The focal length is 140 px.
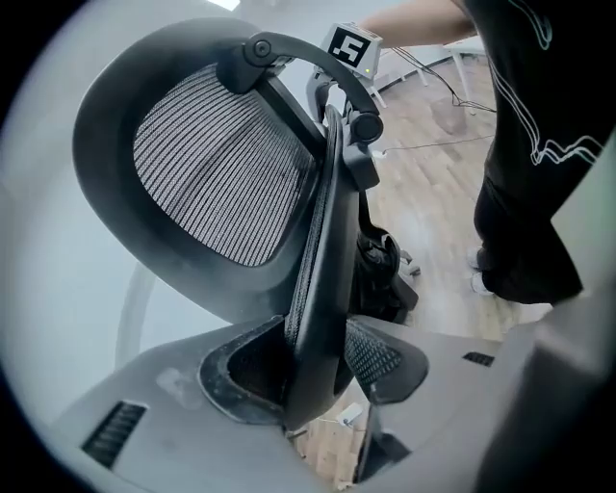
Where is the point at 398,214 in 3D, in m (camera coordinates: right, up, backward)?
(0.717, 0.255, -1.053)

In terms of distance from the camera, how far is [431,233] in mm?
823

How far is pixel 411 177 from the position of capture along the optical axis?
1.061 m

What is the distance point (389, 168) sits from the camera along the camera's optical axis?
1.266m

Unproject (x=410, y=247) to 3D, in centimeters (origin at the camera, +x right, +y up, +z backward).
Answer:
(70.6, -1.5, -90.4)

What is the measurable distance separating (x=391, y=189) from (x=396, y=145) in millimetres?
638

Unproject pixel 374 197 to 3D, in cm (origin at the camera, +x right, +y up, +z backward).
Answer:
(61.5, 45.5, -127.6)

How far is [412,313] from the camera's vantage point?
0.748m

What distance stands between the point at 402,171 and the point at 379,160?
0.381 metres

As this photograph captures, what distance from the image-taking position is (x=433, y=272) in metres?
0.740

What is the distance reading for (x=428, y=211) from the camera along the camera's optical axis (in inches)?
34.68

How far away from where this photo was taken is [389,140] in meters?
1.385

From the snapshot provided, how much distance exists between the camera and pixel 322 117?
9.73 inches

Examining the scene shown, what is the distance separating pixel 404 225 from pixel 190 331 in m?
1.893

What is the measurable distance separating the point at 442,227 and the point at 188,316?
6.582ft

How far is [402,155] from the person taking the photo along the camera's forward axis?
46.74 inches

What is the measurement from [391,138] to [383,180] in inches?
27.61
